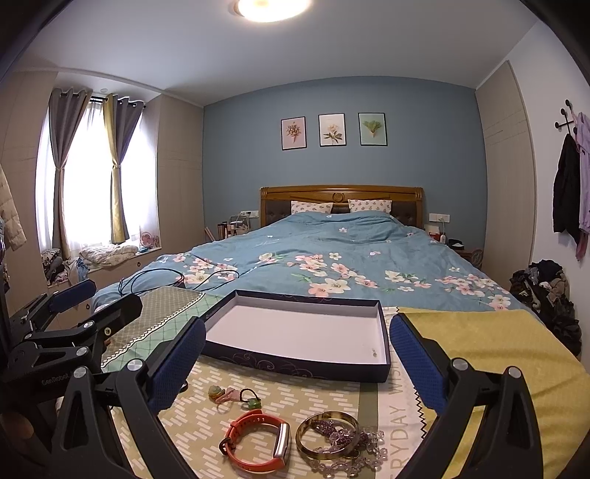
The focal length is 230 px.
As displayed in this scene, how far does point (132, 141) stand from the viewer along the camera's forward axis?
1.96 metres

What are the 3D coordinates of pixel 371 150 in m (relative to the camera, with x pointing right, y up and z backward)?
(0.813, 1.131, -2.159)

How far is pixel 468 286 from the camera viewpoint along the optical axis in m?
0.68

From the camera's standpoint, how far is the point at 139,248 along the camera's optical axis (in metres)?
2.12

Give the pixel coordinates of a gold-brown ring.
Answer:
(326, 435)

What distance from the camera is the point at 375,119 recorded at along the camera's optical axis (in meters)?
2.05

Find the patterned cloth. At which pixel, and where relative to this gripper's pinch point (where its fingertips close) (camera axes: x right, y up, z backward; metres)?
(207, 424), offset (-0.097, -0.144, -0.049)

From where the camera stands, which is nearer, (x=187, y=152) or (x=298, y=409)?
(x=298, y=409)

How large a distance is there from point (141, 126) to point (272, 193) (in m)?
1.98

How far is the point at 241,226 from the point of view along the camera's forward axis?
271.9 cm

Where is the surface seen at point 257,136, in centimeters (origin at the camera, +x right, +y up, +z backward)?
(-48.5, 147.1, -250.7)

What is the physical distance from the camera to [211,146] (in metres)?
2.73

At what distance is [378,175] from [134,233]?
2.90 metres

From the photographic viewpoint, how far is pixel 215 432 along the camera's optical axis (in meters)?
0.17

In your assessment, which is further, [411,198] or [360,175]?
[360,175]

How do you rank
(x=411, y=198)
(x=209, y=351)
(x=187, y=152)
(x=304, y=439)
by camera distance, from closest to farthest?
(x=304, y=439) < (x=209, y=351) < (x=411, y=198) < (x=187, y=152)

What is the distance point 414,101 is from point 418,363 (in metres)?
2.81

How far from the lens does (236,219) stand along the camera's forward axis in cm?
280.4

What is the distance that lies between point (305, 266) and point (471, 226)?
2286 millimetres

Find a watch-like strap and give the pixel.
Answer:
(254, 440)
